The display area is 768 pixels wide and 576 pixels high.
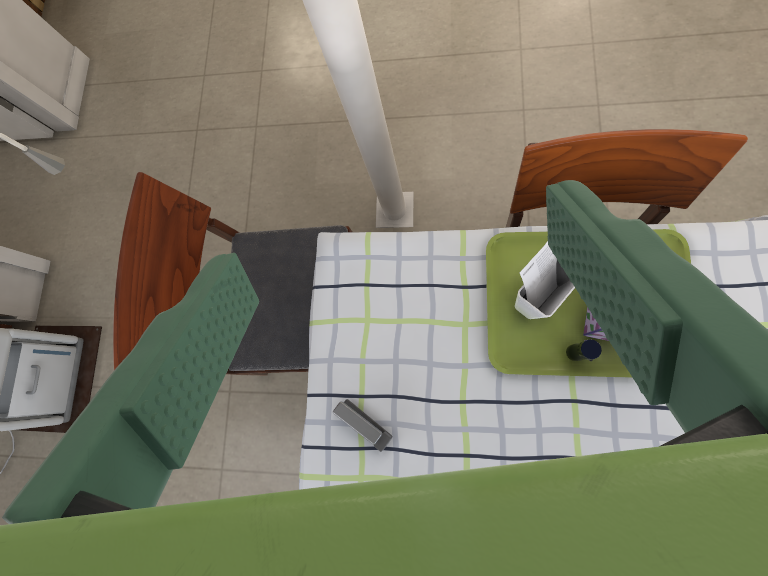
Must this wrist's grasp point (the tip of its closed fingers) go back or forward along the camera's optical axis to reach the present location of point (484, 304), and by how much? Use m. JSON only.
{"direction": "forward", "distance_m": 0.761}

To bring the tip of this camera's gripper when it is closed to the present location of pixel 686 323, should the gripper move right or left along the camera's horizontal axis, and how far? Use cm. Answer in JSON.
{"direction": "right", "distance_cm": 5.0}

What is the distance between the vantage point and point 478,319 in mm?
902

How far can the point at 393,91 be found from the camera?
1939mm

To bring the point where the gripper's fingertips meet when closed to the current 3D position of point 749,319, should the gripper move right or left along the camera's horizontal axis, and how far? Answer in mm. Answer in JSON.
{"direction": "right", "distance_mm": 58}

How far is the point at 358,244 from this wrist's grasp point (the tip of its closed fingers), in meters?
0.829

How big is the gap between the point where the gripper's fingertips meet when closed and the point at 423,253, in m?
0.811

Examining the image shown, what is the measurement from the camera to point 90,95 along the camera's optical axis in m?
2.191

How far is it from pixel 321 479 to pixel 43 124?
8.018 feet

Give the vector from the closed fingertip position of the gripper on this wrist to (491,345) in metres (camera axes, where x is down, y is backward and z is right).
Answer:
(0.132, -0.728, 0.220)

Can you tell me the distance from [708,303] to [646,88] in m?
2.156

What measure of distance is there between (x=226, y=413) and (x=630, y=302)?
186.4 cm

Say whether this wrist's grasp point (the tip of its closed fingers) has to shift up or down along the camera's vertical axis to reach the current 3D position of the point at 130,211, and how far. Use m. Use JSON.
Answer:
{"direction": "up", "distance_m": 0.171}

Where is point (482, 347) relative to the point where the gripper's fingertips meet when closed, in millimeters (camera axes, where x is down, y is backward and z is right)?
(138, -743, 205)

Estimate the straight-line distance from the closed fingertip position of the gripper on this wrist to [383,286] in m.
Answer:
0.802

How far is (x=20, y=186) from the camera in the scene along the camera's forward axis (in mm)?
2133

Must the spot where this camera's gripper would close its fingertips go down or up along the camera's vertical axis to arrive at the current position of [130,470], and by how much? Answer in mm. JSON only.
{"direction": "down", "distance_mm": 52}

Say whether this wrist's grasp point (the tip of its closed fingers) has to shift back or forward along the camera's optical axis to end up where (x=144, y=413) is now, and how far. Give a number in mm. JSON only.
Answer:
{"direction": "back", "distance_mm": 53}

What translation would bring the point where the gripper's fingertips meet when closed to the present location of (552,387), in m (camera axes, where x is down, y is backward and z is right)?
(0.214, -0.707, 0.338)

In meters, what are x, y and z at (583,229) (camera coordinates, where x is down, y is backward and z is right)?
(-0.015, -0.106, 0.050)
